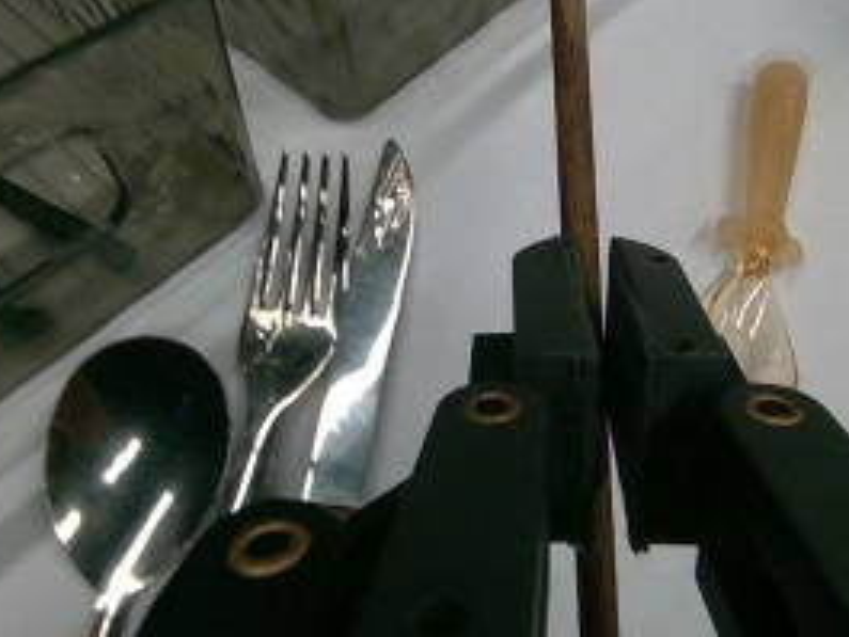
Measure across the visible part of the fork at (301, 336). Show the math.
Physical size ~ 2.4 cm
Endpoints: (240, 327), (336, 341)
Size in pixels = sqrt((336 - 240)**2 + (341 - 327)**2) = 97 px
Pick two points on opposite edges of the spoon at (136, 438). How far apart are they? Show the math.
Physical size ~ 5.1 cm
Endpoints: (136, 340), (136, 590)
Size in pixels = 590 - 340 = 250 px
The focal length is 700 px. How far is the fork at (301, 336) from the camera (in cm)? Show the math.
Depth = focal length * physical size / size in pixels = 700 * 2.4 / 97 = 17.3 cm
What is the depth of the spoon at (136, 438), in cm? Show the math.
Depth = focal length * physical size / size in pixels = 700 * 5.1 / 250 = 14.3 cm
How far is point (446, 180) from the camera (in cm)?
20.9
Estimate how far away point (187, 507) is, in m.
0.146
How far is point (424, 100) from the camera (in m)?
0.224
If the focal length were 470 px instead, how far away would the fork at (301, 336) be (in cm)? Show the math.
Depth = focal length * physical size / size in pixels = 470 * 2.4 / 97 = 11.6 cm
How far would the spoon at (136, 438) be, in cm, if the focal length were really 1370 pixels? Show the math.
Depth = focal length * physical size / size in pixels = 1370 * 5.1 / 250 = 27.9 cm
